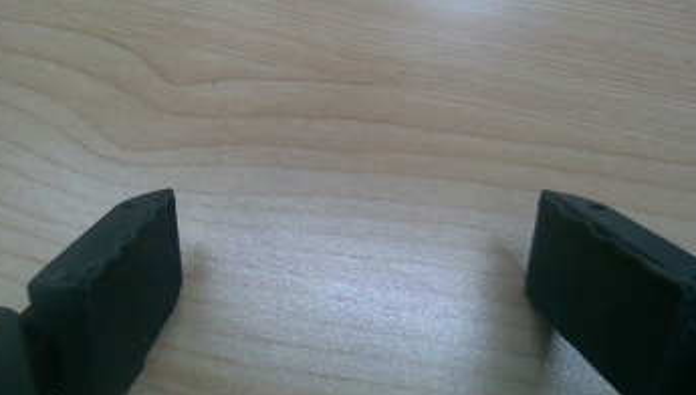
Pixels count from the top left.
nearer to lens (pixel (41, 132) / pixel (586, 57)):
Pixel (41, 132)
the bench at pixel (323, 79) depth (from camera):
5.1 inches
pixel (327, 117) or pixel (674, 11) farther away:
Pixel (674, 11)
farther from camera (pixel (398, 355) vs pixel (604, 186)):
Pixel (604, 186)
